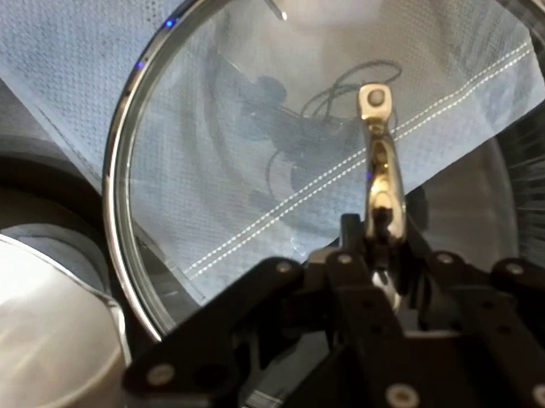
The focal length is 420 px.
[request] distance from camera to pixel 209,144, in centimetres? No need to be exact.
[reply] 37
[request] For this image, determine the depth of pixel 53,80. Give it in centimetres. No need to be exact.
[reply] 33
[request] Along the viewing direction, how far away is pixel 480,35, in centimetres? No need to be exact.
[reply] 39
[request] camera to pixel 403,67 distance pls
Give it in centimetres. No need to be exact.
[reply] 38
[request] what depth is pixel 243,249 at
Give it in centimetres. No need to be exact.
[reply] 40
